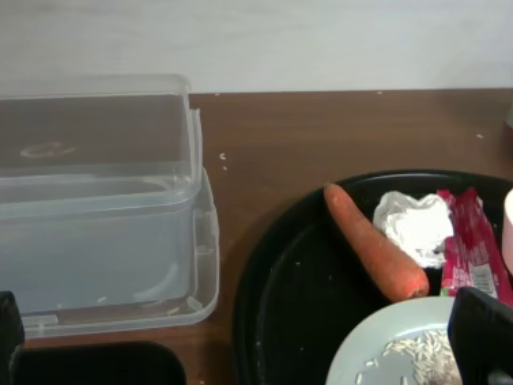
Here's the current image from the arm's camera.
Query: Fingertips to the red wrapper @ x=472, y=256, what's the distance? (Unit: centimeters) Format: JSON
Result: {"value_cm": 30.2}
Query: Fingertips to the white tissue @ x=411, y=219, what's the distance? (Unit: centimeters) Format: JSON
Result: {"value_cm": 28.1}
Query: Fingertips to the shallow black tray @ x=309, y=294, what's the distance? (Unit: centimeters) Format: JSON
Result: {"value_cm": 23.5}
